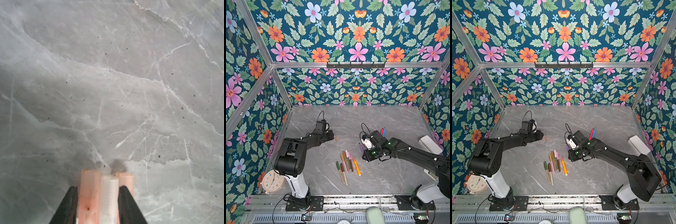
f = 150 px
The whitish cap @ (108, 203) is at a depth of 10.8 cm.
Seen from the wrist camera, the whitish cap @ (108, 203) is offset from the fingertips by 0.8 cm right.
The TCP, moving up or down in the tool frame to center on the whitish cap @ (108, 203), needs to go 1.8 cm down.
